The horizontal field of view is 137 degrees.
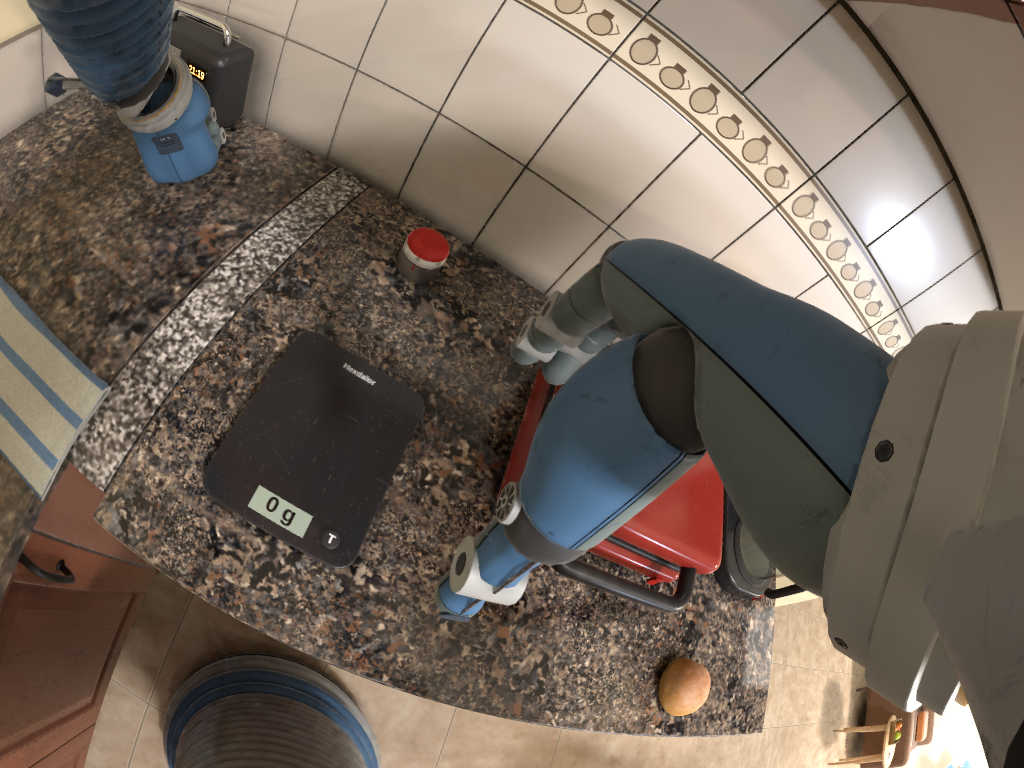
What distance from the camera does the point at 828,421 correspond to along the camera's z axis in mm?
64

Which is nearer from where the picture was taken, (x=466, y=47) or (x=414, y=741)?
(x=466, y=47)

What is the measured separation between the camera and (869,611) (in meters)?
0.049

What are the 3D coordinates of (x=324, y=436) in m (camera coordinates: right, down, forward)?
(-0.191, 0.053, 0.404)

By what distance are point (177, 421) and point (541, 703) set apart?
0.498 m

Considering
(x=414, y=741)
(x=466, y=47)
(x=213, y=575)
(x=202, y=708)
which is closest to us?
(x=213, y=575)

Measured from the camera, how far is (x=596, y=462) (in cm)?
12.1

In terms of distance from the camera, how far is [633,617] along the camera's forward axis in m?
0.508

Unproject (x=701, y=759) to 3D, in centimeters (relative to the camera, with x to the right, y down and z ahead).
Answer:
(91.1, 180.5, 134.1)

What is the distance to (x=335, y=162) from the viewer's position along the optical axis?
2.007 feet

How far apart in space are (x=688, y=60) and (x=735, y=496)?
53.0cm

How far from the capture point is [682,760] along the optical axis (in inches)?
51.27

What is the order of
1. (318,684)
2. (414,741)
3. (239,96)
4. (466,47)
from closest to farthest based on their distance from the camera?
(466,47) → (239,96) → (318,684) → (414,741)

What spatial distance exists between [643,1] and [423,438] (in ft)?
1.918

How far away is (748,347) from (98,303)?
0.589m

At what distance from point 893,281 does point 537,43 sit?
636mm

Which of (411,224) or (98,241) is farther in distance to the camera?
(411,224)

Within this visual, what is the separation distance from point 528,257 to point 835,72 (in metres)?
0.543

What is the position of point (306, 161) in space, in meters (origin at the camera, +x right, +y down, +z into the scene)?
(-0.338, -0.366, 0.581)

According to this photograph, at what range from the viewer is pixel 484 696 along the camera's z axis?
0.369 m

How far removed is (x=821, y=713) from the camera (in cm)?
188.8

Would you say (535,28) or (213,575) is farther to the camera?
(535,28)

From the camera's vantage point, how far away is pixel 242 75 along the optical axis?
0.445 m
